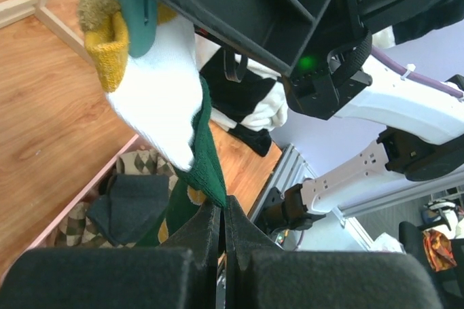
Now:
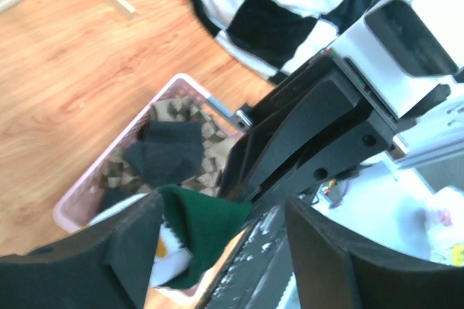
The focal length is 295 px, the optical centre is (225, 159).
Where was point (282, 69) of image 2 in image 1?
[242, 122]
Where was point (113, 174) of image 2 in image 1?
[73, 232]
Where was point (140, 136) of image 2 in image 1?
[103, 190]
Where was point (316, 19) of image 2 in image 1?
[274, 80]
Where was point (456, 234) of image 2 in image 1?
hidden
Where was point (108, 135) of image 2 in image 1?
[65, 186]
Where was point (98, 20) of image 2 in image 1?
[62, 65]
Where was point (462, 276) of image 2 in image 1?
on the gripper
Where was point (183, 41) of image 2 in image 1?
hidden
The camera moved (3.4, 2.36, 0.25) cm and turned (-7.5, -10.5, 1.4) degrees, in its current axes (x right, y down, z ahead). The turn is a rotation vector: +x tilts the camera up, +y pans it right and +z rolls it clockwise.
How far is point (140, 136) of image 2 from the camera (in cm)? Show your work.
Match in image 1: (103, 190)
Lens distortion: small
Without the rotation = (103, 190) rotated by (7.5, 10.5, -1.4) degrees = (163, 153)
Shift in x = 163 - 140 = 23 px
Pixels from centre = 163 - 225 = -62 px
Depth = (focal length · move right - pixels from centre · move ahead) / shift = (295 · 3.4 - (-62) · 0.25) / 23 = (1003 - (-15.5)) / 23 = 1018.5 / 23 = 44.3 cm
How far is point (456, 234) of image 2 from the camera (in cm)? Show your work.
Match in image 1: hidden, so can't triangulate
Depth ≈ 80.0 cm
